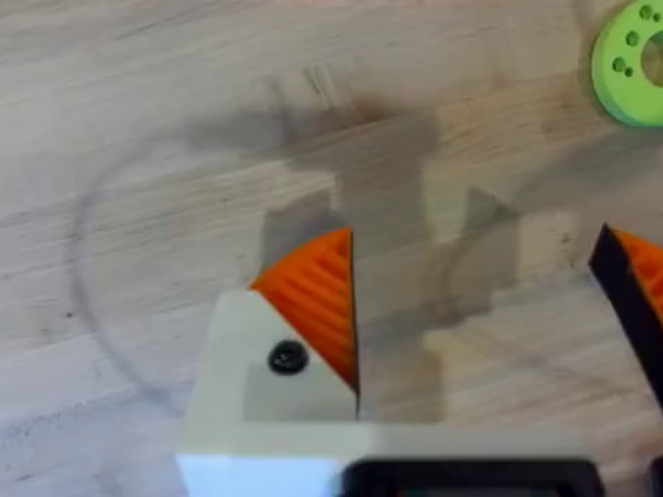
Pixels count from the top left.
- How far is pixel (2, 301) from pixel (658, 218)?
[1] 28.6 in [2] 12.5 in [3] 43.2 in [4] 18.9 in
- [4]
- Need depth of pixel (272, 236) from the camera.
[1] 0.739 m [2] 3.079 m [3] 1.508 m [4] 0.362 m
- [4]
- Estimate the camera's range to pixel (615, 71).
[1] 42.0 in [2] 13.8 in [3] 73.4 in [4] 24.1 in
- [2]
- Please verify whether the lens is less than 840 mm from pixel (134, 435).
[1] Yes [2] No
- [1]
